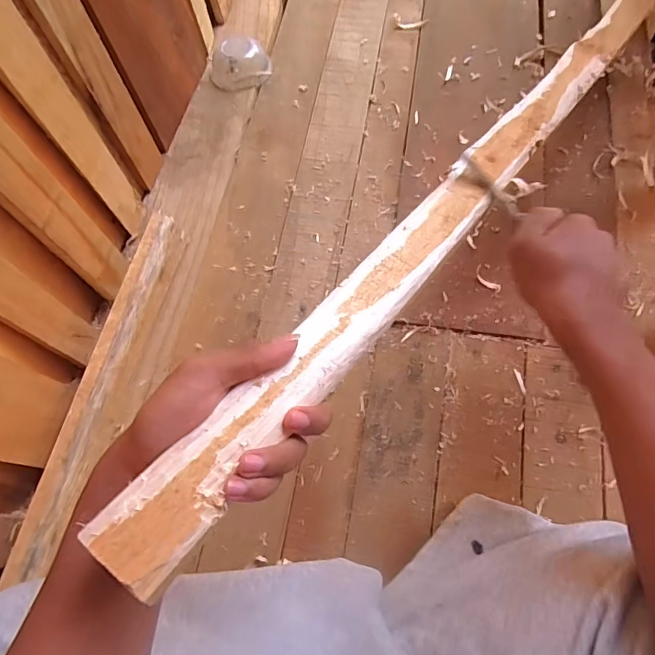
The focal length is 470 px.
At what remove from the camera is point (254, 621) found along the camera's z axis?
35.5cm

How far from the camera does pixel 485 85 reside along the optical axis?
0.722 m

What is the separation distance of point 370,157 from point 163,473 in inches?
22.55

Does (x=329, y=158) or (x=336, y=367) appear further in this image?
(x=329, y=158)

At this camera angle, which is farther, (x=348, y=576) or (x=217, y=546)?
(x=217, y=546)

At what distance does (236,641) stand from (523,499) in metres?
0.328

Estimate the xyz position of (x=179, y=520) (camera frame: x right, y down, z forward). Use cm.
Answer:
(-7.5, 9.8, 23.6)

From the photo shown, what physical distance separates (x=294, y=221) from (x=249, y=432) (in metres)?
0.438

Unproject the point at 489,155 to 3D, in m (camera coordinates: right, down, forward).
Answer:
(0.152, -0.162, 0.437)

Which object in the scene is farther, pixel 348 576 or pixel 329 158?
pixel 329 158

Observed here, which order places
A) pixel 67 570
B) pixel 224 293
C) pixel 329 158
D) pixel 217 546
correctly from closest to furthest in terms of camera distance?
pixel 67 570 < pixel 217 546 < pixel 224 293 < pixel 329 158

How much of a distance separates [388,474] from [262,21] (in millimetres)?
792

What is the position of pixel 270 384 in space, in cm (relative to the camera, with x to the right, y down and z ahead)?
(-3.5, 3.5, 28.4)

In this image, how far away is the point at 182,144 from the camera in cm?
72.1

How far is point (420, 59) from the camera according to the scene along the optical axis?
76.6 cm

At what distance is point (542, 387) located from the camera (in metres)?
0.546

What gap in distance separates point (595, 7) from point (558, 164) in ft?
1.151

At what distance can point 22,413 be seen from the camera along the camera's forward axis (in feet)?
1.527

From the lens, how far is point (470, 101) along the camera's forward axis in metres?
0.712

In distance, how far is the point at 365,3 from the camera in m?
0.826

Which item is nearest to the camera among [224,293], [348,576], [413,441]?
[348,576]

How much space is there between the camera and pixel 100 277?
0.565 metres

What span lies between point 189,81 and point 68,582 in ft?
2.382
